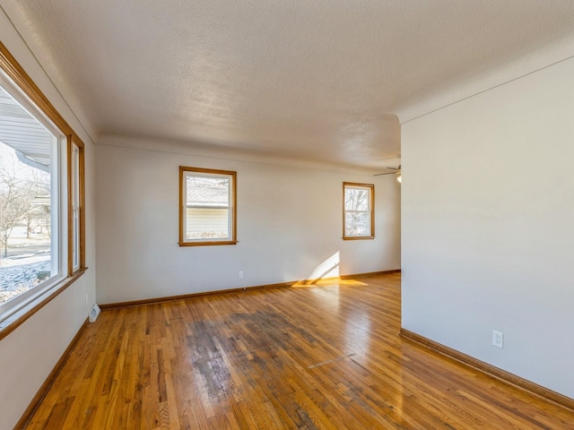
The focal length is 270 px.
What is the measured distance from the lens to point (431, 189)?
2.82m

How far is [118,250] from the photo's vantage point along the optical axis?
4066 millimetres

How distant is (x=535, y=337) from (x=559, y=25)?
2152 millimetres

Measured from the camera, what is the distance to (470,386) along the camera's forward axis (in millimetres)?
2113

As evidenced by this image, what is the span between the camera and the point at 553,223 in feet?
6.44

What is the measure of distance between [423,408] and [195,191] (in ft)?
13.7

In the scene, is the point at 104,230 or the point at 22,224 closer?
the point at 22,224

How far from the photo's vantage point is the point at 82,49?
1952 mm

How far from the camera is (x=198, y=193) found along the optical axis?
4.70 m

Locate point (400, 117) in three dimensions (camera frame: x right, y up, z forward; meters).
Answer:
(1.31, 1.13, 3.13)

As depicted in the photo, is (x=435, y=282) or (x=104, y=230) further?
(x=104, y=230)

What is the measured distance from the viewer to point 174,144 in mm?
4328

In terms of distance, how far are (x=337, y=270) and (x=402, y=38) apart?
4.87 m

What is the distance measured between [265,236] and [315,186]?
1.54 meters

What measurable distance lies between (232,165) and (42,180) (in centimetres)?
293

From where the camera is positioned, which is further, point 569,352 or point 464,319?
point 464,319

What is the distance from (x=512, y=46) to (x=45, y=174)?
377 cm

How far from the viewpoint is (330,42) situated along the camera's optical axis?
6.19 ft

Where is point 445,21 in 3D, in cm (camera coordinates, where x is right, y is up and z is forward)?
(98, 120, 167)

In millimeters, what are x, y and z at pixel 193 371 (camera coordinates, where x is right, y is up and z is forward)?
(-799, -1335, 2307)

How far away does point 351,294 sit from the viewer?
480 cm

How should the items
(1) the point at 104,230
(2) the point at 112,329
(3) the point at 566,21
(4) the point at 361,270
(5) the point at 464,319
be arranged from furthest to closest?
(4) the point at 361,270 → (1) the point at 104,230 → (2) the point at 112,329 → (5) the point at 464,319 → (3) the point at 566,21

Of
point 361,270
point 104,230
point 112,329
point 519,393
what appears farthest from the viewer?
point 361,270
